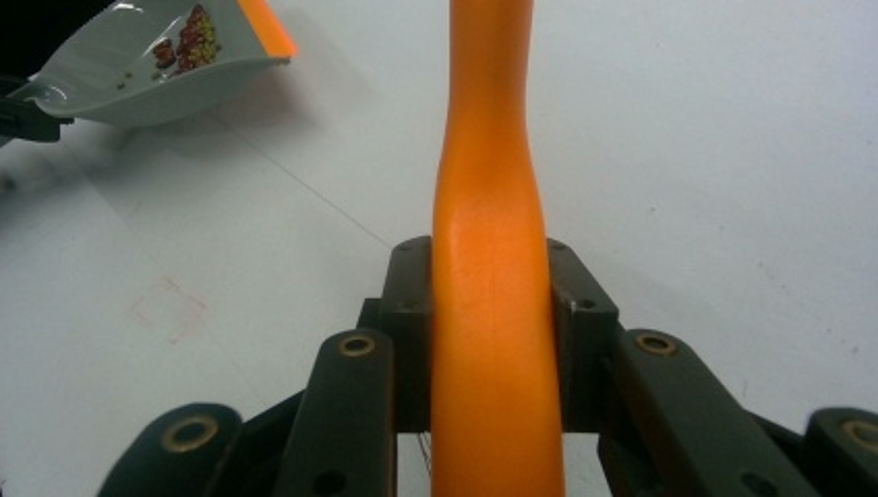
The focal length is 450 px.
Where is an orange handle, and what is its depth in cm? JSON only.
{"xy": [495, 421], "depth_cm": 7.3}
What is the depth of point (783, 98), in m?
0.228
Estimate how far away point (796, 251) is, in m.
0.184
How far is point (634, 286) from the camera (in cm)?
19.1
